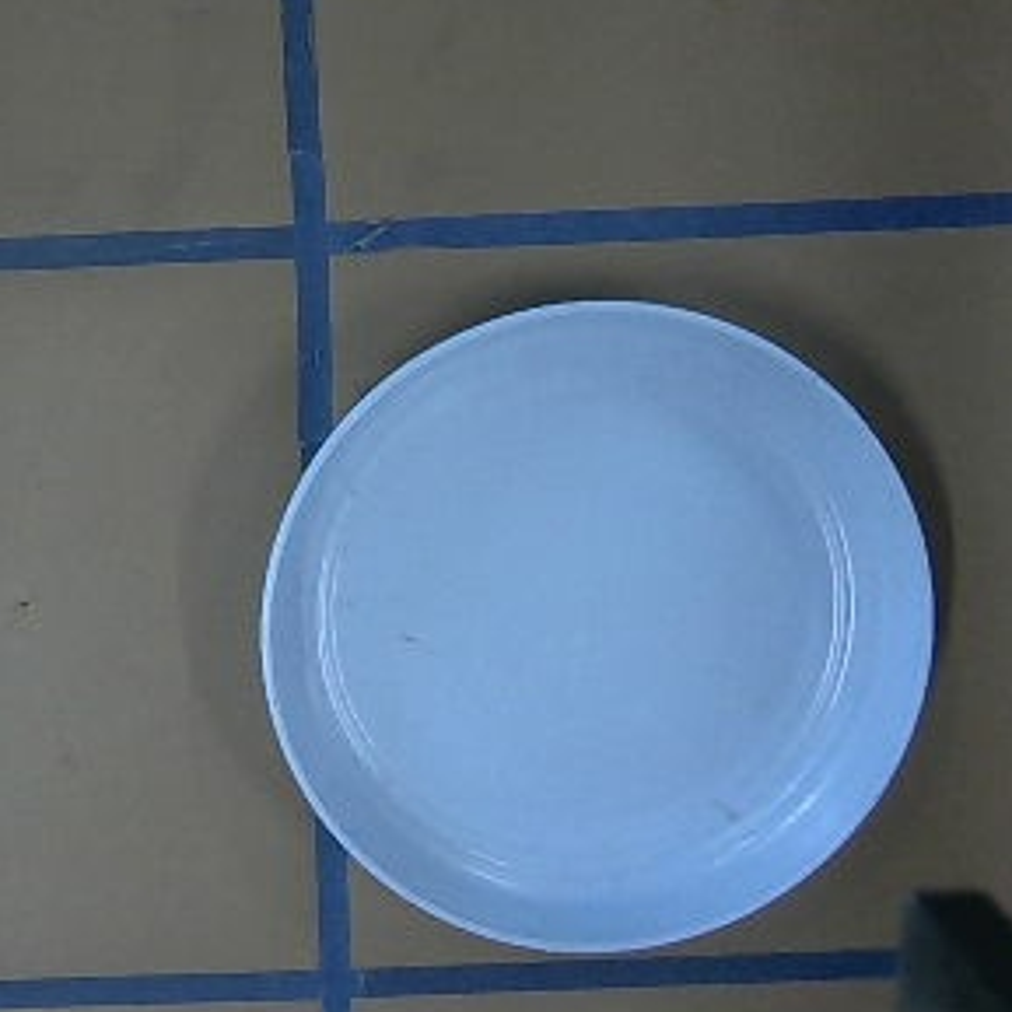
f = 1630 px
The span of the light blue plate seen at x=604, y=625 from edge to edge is 20.0 centimeters.
